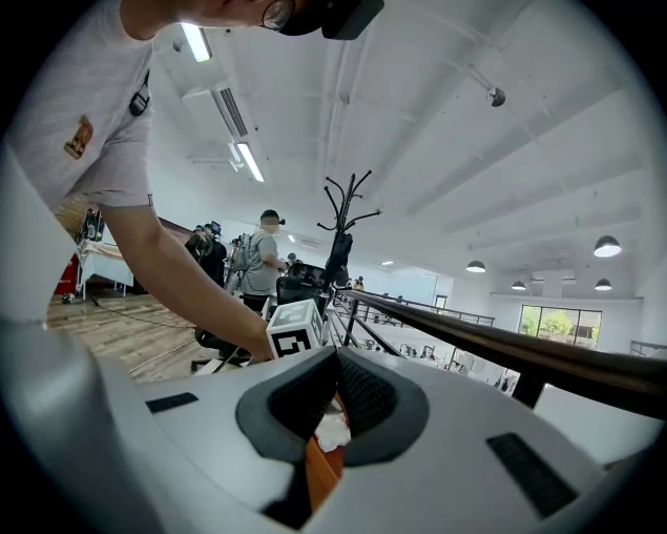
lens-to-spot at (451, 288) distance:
5.86 m
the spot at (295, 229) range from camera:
5.07 m
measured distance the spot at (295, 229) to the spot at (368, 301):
4.52 m
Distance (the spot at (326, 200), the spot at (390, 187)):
1.96 m
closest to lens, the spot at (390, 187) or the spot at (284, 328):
the spot at (284, 328)
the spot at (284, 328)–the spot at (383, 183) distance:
4.54 m
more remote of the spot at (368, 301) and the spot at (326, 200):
the spot at (326, 200)
